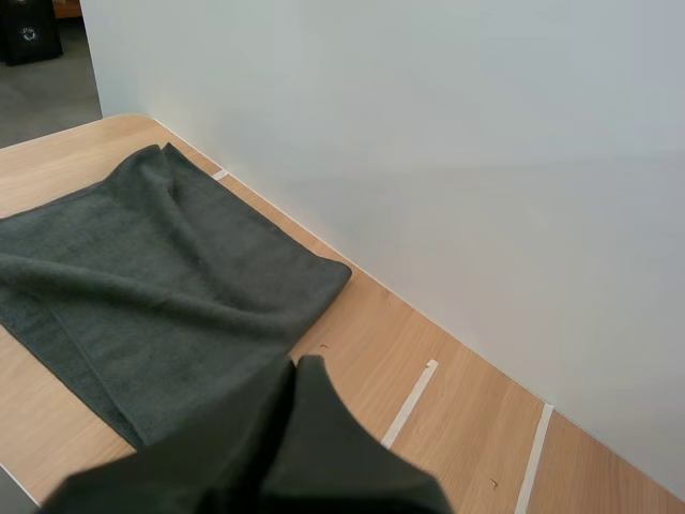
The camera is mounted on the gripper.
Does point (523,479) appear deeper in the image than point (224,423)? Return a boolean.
True
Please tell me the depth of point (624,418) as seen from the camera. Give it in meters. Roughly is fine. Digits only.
0.51
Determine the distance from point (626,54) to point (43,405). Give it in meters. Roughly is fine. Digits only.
0.61
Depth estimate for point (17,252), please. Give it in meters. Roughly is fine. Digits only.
0.49
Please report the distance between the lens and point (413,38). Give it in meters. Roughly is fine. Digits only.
0.42
